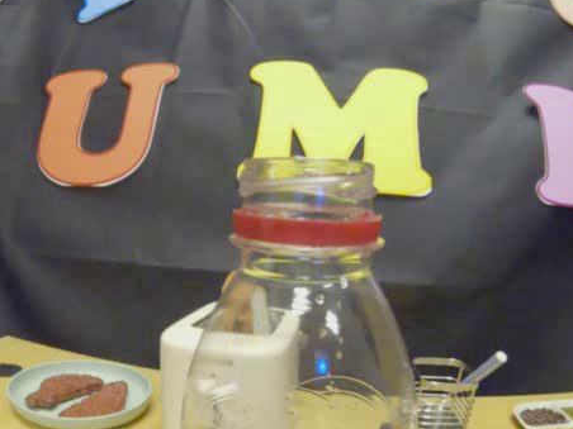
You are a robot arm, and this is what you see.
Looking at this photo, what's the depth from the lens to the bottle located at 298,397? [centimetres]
Roughly 7.5 centimetres.
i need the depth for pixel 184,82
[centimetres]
79.5 centimetres or so.
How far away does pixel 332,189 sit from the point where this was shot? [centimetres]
Pixel 332,189 sits about 8.8 centimetres away.
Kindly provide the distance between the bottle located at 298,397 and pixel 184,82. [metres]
I get 0.829 metres.
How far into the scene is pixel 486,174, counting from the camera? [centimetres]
Close to 70.0 centimetres.
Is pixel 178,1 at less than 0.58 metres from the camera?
No
